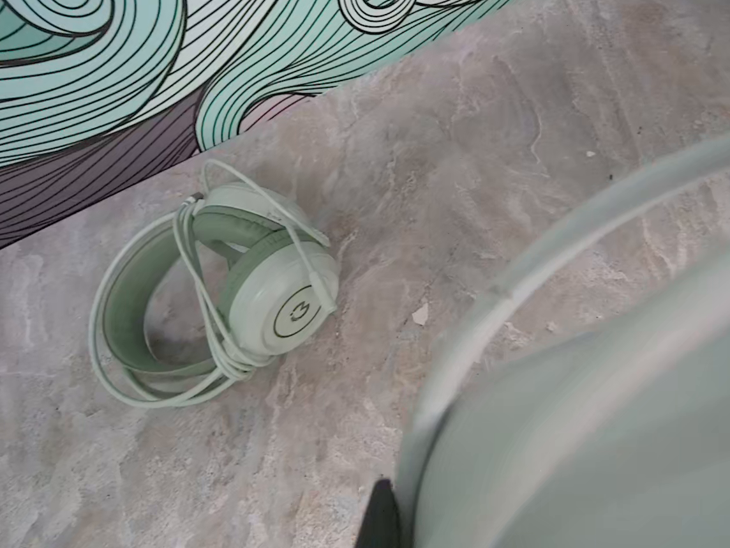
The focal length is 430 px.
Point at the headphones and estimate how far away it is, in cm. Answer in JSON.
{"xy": [274, 303], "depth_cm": 32.7}
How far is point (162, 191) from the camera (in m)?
0.508
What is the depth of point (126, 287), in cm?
41.2
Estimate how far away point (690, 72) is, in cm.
50.4
